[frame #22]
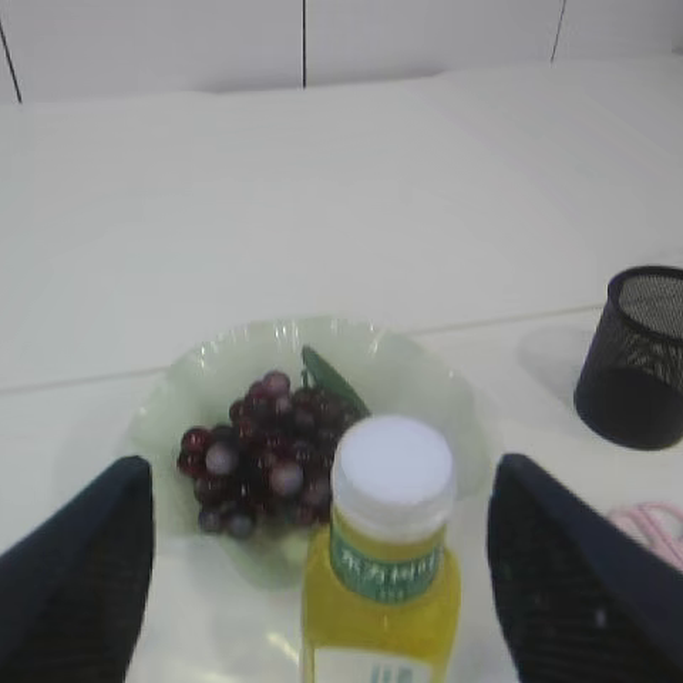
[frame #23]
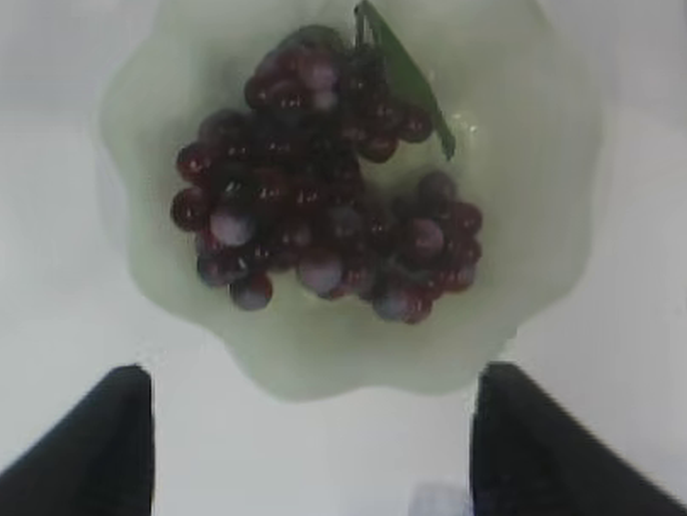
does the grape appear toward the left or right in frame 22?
Left

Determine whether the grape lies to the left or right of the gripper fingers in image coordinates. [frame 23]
Left

